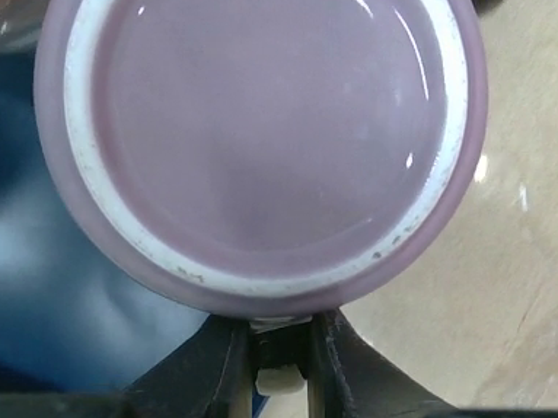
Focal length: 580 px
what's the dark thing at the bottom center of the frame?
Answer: It's the gripper's dark fingers.
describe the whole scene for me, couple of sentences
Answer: A round, glossy piece of mauve ceramic takes up most of the view, with its underside and pale unglazed foot ring facing the camera. Dark gripper fingers are at the bottom edge, right by its rim. Behind it there's a shiny dark blue surface on the left and a beige, glossy surface on the right.
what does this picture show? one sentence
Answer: A wrist camera close-up of the underside of a round mauve ceramic piece, with dark gripper fingers below it.
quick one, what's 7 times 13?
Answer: 7 times 13 is 91.
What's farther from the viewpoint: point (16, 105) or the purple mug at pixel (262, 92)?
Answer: point (16, 105)
